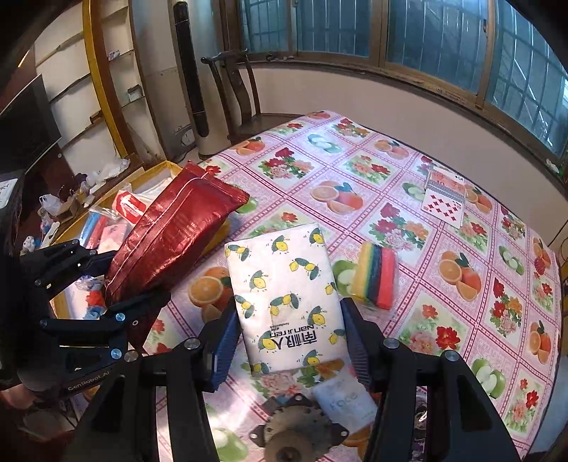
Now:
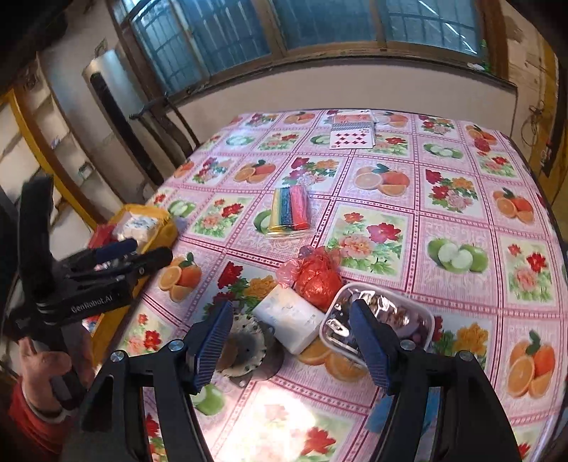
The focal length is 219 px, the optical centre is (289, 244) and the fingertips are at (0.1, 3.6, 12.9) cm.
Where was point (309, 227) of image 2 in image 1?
[389, 308]
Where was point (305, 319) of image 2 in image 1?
[364, 413]
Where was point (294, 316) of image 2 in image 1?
[354, 407]
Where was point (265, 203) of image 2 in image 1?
[347, 249]
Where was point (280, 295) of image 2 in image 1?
[347, 382]
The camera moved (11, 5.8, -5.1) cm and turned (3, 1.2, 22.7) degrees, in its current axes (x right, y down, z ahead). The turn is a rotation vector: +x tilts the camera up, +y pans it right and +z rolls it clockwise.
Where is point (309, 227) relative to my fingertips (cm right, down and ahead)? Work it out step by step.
Same point in image 1: (389, 308)
Lens distortion: too large to triangulate
Depth by eye ≈ 28.1 cm
Right of the camera = (x - centre x) * depth / focal length = (309 - 289) * 28.1 / 219 = 2.6 cm
Down from the camera = (y - centre y) * depth / focal length = (227 - 244) * 28.1 / 219 = -2.2 cm
From the fingertips = (right, down, depth) - fingertips = (2.6, -2.2, 28.1) - (0.1, 3.6, 12.9) = (2.5, -5.8, 15.2) cm
Between the fingers? no
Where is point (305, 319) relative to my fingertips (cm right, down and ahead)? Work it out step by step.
Same point in image 1: (364, 413)
Lens distortion: too large to triangulate
Depth by eye ≈ 19.8 cm
Right of the camera ≈ 1.5 cm
Down from the camera ≈ 7.0 cm
From the fingertips = (right, down, depth) - fingertips = (1.5, 7.0, 19.8) - (0.1, 3.6, 12.9) = (1.4, 3.4, 6.9) cm
Between the fingers? no
